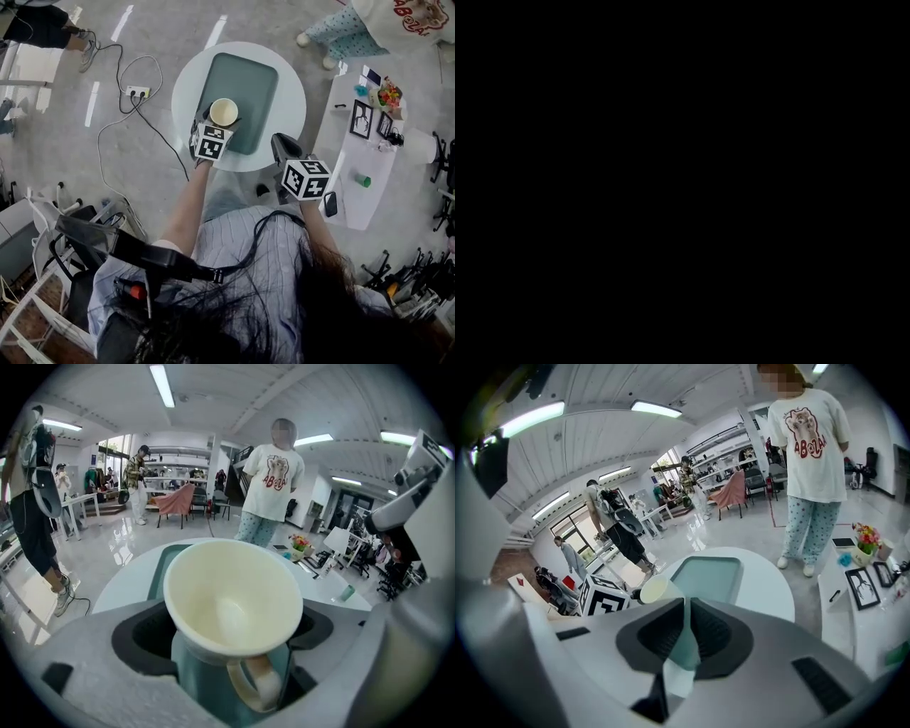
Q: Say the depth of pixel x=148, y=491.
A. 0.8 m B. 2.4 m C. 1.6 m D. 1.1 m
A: B. 2.4 m
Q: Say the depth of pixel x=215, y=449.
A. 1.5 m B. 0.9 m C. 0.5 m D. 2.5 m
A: D. 2.5 m
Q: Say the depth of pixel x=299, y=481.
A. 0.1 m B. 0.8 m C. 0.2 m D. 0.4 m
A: B. 0.8 m
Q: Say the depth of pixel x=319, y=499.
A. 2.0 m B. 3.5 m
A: B. 3.5 m
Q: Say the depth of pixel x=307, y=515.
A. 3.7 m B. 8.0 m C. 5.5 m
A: A. 3.7 m
